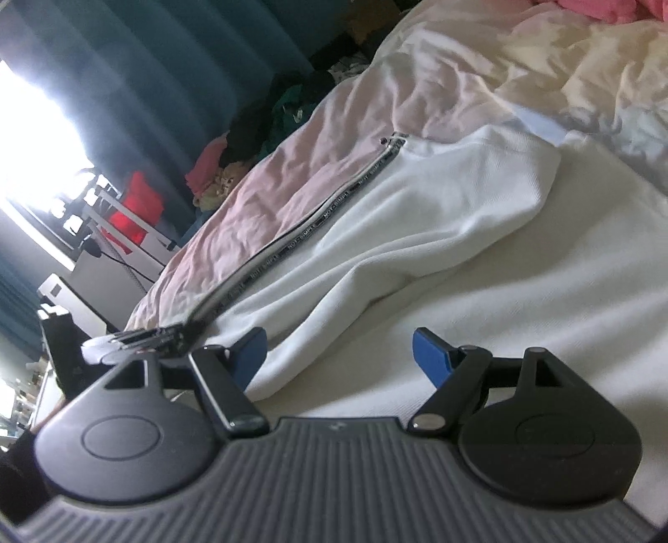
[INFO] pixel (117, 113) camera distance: 1069 millimetres
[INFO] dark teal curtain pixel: (166, 84)
